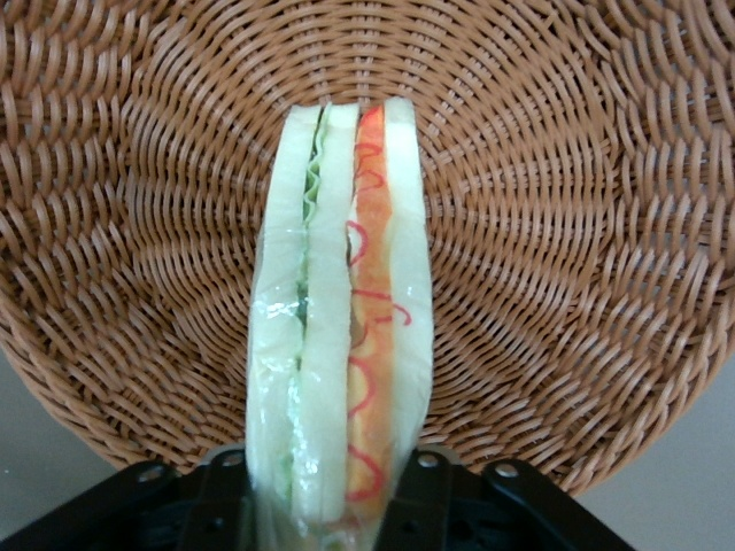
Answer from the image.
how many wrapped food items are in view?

just one

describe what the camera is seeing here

A black gripper is holding a plastic-wrapped sandwich with green and orange fillings over a round brown woven basket on a grey surface.

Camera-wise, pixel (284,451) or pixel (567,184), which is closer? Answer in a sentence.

It's pixel (284,451).

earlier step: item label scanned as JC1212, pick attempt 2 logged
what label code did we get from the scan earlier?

The scanned label code was JC1212.

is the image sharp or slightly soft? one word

Soft

